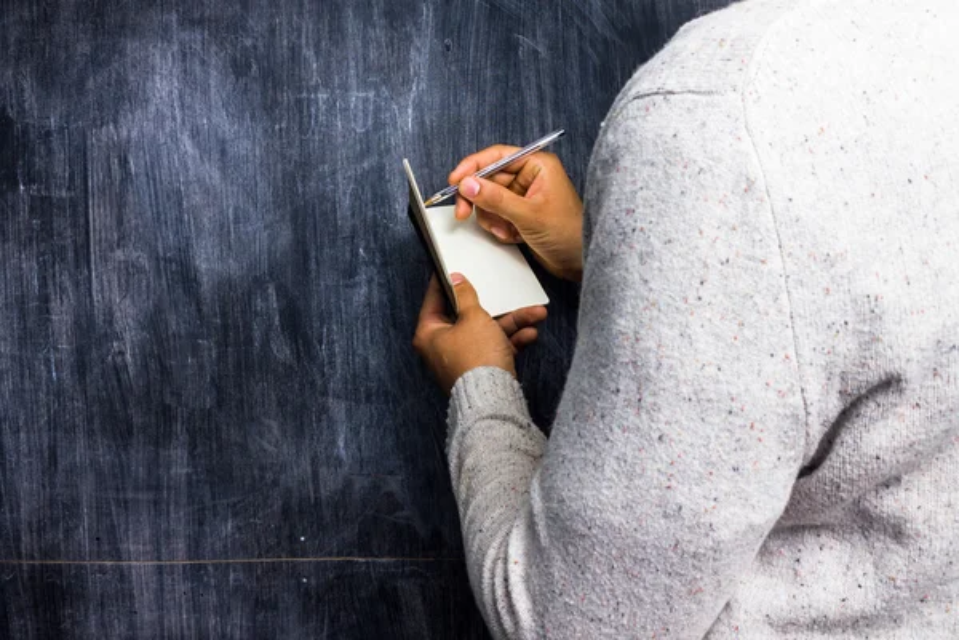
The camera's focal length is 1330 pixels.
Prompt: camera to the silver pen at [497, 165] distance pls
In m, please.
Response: 1.180 metres

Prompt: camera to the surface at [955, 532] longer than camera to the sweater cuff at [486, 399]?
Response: no

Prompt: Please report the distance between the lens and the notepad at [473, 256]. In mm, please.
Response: 1204 millimetres

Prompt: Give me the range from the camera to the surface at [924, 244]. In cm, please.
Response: 81.2 centimetres

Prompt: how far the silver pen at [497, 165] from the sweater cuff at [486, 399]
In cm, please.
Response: 22.3 centimetres

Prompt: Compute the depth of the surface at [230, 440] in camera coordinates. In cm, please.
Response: 123.7 centimetres

